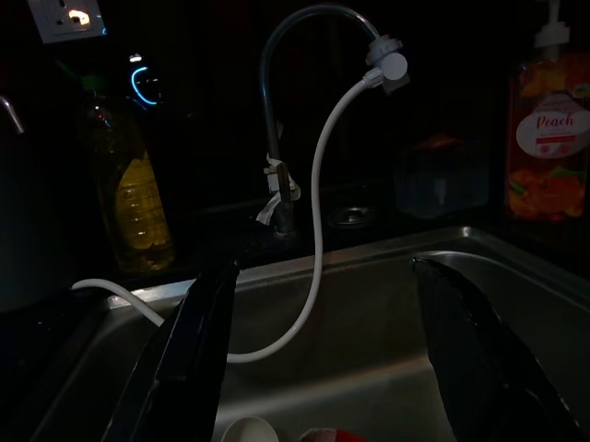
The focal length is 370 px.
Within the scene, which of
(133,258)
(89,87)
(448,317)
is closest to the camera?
(448,317)

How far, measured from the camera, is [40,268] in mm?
433

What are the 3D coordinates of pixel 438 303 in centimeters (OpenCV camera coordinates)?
(3.5, 2.2, 9.0)

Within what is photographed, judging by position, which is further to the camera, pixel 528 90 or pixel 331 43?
pixel 331 43

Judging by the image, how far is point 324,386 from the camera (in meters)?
0.510

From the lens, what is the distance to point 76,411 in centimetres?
34.2

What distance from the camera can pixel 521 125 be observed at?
1.448 ft

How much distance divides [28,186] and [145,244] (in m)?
0.148

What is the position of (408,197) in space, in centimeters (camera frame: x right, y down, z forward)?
(16.9, -2.5, 54.7)

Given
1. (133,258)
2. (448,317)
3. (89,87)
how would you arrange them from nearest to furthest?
(448,317) → (89,87) → (133,258)

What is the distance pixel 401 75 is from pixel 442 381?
0.366 meters

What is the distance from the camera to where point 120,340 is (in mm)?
424

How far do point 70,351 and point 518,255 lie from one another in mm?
507

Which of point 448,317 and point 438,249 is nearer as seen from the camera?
point 448,317

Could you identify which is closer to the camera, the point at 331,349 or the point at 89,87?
the point at 89,87

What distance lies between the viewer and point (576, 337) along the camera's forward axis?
1.133ft

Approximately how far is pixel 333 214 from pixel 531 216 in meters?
0.261

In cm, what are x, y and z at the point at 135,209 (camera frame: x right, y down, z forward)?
(-21.1, -0.6, 48.2)

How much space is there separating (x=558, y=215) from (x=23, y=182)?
63.7 centimetres

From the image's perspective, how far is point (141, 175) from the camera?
0.471 metres

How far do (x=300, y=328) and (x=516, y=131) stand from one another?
363 millimetres

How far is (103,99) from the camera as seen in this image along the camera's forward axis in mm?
437

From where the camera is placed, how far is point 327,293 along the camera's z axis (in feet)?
1.623
